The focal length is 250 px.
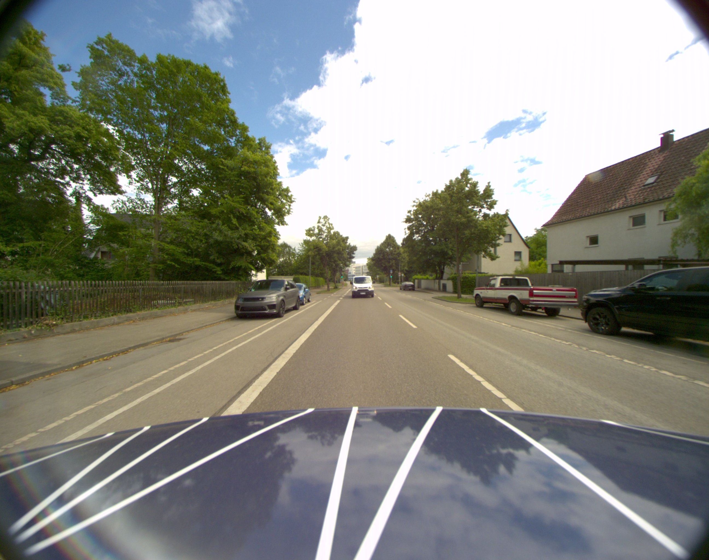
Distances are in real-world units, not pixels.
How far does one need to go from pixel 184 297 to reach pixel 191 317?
4.17ft

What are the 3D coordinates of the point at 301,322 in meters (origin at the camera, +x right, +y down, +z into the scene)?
(-2.28, 1.65, 10.34)

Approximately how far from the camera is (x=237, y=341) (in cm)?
723

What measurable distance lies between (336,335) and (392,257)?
5401 cm

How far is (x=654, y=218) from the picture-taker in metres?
14.6

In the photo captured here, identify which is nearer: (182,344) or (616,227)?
(182,344)

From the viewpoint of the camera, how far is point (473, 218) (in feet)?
57.7

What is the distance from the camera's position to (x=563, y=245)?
20043 mm

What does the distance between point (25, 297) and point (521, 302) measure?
52.6ft

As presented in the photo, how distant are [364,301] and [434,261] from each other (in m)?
24.1

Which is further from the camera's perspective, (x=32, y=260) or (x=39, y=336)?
(x=32, y=260)

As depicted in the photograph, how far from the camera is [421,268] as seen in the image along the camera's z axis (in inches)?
1492

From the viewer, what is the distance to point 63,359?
5.31 metres

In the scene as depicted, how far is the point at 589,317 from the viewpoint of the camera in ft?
25.3

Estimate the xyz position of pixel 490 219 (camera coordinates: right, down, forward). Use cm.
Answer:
(1062, -504, 1971)

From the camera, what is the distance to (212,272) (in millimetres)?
18269

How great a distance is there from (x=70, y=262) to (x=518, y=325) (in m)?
25.5

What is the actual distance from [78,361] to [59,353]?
976 millimetres

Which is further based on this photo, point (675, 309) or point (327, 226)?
point (327, 226)

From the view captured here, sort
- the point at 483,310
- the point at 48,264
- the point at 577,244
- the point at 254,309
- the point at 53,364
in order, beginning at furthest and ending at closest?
the point at 577,244
the point at 48,264
the point at 483,310
the point at 254,309
the point at 53,364

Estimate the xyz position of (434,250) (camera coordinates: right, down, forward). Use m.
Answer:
(10.99, -4.52, 34.99)

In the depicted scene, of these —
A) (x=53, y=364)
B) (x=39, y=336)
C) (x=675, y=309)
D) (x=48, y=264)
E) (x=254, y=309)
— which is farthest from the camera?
(x=48, y=264)

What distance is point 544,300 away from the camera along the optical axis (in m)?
10.2
